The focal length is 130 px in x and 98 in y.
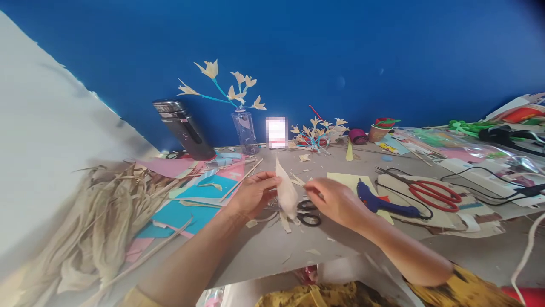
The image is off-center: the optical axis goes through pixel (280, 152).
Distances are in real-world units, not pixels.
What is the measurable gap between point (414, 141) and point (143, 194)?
985mm

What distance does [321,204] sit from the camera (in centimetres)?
24.9

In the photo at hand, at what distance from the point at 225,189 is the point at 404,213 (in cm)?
44.0

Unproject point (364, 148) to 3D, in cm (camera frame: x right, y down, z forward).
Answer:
(35.2, -2.1, 56.1)

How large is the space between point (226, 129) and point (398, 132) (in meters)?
0.800

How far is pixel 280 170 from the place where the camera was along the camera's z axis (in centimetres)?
28.4

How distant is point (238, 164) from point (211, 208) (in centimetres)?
19.3

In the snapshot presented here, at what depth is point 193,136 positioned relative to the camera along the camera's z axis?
412 mm

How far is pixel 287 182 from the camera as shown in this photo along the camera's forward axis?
0.893ft

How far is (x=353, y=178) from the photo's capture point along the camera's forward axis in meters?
0.408

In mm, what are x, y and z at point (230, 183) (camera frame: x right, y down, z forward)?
(-148, 120, 401)

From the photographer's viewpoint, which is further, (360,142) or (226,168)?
(360,142)

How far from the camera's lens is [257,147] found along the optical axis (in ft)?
1.799

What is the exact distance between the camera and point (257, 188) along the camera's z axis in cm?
23.3

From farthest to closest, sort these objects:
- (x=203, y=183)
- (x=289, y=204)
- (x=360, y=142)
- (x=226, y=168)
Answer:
1. (x=360, y=142)
2. (x=226, y=168)
3. (x=203, y=183)
4. (x=289, y=204)

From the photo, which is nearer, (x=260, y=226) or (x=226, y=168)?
(x=260, y=226)

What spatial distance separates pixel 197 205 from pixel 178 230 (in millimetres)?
66

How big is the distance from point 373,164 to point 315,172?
0.718 ft

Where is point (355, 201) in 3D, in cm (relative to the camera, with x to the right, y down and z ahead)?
(12.9, 11.0, 22.9)

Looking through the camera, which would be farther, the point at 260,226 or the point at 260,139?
the point at 260,139

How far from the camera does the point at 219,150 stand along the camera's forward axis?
562 mm

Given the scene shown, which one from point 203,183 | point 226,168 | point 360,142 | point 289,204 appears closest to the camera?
point 289,204

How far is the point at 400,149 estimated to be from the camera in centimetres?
55.2
